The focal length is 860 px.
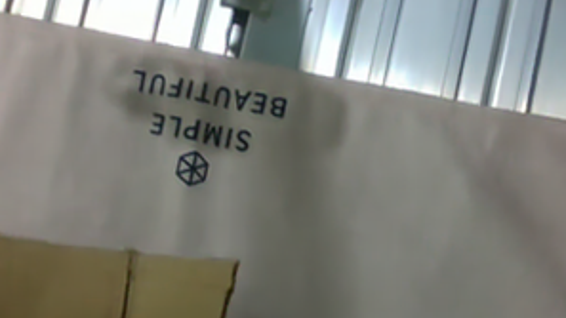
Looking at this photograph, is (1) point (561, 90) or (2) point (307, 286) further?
(1) point (561, 90)

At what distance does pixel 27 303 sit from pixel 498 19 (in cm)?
31.5

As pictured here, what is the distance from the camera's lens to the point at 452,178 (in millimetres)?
462

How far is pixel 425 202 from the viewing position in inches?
18.05

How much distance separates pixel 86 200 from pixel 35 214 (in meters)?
0.03

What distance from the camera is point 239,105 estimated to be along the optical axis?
1.502 feet

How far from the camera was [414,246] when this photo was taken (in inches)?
17.90

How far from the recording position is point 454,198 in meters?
0.46

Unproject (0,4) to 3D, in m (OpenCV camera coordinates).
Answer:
(-0.152, -0.083, 0.461)

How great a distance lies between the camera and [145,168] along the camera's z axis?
0.45 meters

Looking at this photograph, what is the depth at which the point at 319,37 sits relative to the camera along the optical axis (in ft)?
1.55

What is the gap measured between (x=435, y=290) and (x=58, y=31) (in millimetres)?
242

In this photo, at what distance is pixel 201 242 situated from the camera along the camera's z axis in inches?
17.57

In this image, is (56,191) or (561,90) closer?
(56,191)

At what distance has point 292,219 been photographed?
17.77 inches

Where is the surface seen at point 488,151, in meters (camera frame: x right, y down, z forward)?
(0.109, -0.004, 0.466)

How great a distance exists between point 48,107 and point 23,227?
64 millimetres

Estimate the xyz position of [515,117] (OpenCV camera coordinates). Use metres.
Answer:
(0.124, -0.022, 0.470)

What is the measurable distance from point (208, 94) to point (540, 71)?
18.1 cm
